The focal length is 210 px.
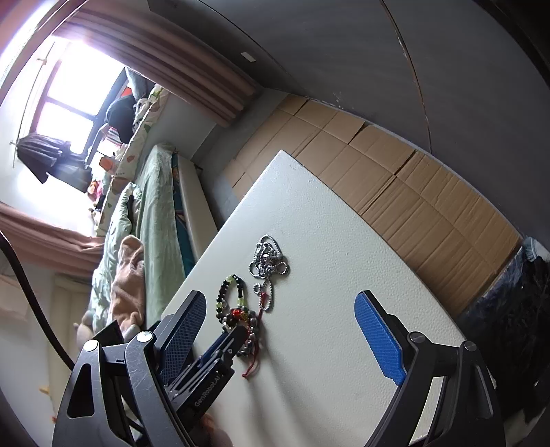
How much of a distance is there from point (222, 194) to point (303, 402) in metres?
1.22

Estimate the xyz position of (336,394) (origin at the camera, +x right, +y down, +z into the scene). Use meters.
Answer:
(0.052, 0.142, 0.147)

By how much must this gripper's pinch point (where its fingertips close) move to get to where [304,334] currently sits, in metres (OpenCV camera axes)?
(0.025, 0.058, 0.061)

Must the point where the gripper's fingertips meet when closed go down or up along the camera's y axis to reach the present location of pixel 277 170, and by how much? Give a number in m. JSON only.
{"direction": "up", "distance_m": 0.125}

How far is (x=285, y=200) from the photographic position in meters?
0.25

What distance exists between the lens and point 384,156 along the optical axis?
2.067 ft

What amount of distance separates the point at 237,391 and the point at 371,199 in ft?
2.07

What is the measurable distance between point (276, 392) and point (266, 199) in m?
0.24

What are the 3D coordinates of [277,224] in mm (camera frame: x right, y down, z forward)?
(-1, -14, 252)

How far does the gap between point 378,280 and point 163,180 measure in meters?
1.09

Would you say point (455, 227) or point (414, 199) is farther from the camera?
point (414, 199)

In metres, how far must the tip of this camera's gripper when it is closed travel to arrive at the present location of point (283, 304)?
0.09

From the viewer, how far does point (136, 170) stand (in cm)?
138.4

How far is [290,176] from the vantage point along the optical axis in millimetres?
255

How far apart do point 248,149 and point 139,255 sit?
89.2 cm

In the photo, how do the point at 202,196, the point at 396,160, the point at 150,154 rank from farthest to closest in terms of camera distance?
the point at 150,154 → the point at 202,196 → the point at 396,160

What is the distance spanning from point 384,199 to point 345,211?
49.3cm

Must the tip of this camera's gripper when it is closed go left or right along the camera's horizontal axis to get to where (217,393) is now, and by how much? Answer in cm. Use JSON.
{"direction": "left", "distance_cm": 4.9}

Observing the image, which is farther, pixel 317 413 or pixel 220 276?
pixel 220 276

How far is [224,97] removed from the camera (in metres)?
1.24

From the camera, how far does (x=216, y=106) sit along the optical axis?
125.0 centimetres

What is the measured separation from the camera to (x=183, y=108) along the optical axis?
1.27 metres

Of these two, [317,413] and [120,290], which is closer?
[317,413]

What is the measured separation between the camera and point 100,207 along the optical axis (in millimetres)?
1663

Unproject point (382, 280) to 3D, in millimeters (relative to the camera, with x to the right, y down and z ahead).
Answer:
(84, 35, 154)

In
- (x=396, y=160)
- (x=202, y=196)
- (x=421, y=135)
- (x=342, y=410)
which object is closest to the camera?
(x=342, y=410)

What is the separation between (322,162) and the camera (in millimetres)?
805
